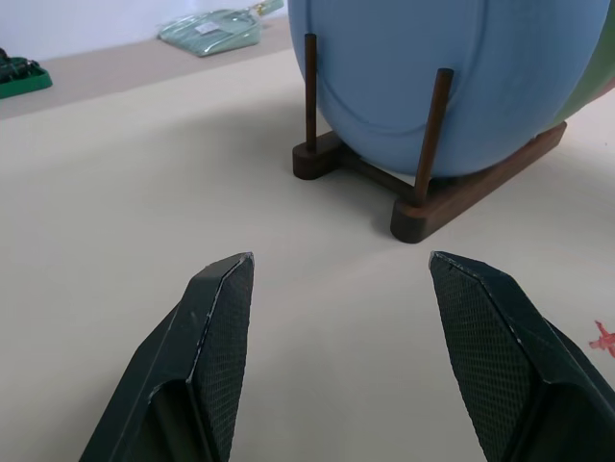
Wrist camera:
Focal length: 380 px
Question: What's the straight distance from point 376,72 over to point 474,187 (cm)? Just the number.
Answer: 9.7

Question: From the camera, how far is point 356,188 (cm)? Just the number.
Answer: 26.6

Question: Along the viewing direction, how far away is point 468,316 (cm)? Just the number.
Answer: 8.1

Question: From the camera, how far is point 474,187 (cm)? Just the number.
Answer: 24.2

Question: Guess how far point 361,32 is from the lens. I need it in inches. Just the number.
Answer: 8.0

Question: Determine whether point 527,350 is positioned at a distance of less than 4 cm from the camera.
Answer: Nope.

